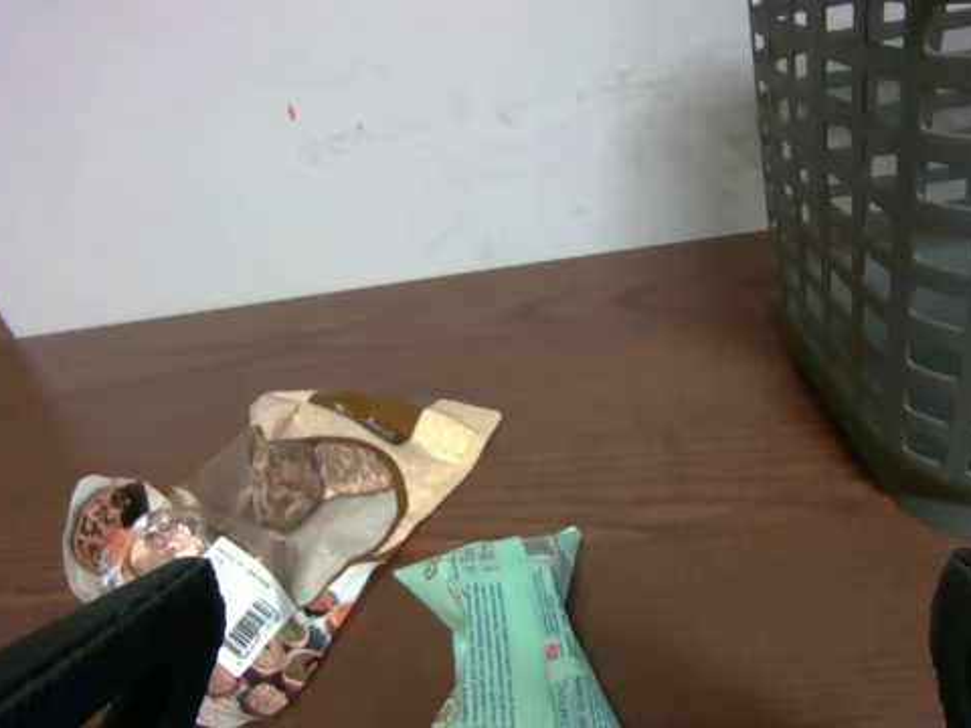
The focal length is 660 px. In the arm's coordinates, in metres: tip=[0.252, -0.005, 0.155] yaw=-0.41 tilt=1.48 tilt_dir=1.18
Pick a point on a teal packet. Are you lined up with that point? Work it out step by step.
Teal packet: pixel (494, 585)
Going straight down, the gripper lands: below the image
Gap right in the image ≈ -0.032 m
Gap up in the image ≈ 0.107 m
Image right, in the arm's axes = (cos(yaw), sin(yaw)) = (cos(-0.41), sin(-0.41)) = (0.917, -0.399)
Image up, in the arm's axes = (-sin(yaw), cos(yaw)) = (0.399, 0.917)
Move = gap right × image right + gap up × image up = -0.032 × (0.917, -0.399) + 0.107 × (0.399, 0.917) = (0.013, 0.111) m
Target = tip + move = (0.252, -0.005) + (0.013, 0.111) = (0.265, 0.106) m
Length of the move = √(0.013² + 0.111²) = 0.112 m
Lined up (within 0.02 m)? 0.112 ≥ 0.02, so no
